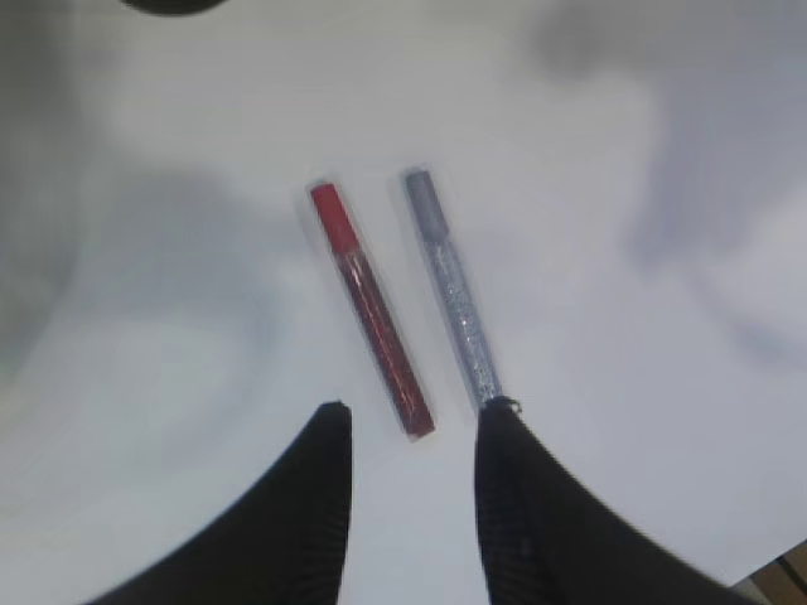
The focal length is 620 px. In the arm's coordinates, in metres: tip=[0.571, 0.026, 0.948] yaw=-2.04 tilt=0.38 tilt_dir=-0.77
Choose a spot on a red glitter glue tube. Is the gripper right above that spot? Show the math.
Red glitter glue tube: at (348, 255)
Where the gripper would land: (367, 344)
Error right in the image ≈ -0.009 m
Error up in the image ≈ 0.042 m
Image right, in the arm's axes = (cos(yaw), sin(yaw)) = (cos(-2.04), sin(-2.04)) = (-0.452, -0.892)
Image up, in the arm's axes = (-sin(yaw), cos(yaw)) = (0.892, -0.452)
Move = error right · image right + error up · image up = -0.009 · (-0.452, -0.892) + 0.042 · (0.892, -0.452) = (0.042, -0.011) m
Target = tip + move = (0.571, 0.026) + (0.042, -0.011) = (0.613, 0.015) m
Length of the move = √(0.042² + (-0.011)²) = 0.043 m
Lined up (within 0.02 m)? 0.043 ≥ 0.02, so no
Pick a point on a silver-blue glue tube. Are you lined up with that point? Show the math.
Silver-blue glue tube: at (472, 347)
Where the gripper would land: (367, 344)
Error right in the image ≈ 0.053 m
Error up in the image ≈ -0.002 m
Image right, in the arm's axes = (cos(yaw), sin(yaw)) = (cos(-2.04), sin(-2.04)) = (-0.452, -0.892)
Image up, in the arm's axes = (-sin(yaw), cos(yaw)) = (0.892, -0.452)
Move = error right · image right + error up · image up = 0.053 · (-0.452, -0.892) + (-0.002) · (0.892, -0.452) = (-0.026, -0.046) m
Target = tip + move = (0.571, 0.026) + (-0.026, -0.046) = (0.545, -0.020) m
Length of the move = √((-0.026)² + (-0.046)²) = 0.053 m
Lined up (within 0.02 m)? 0.053 ≥ 0.02, so no
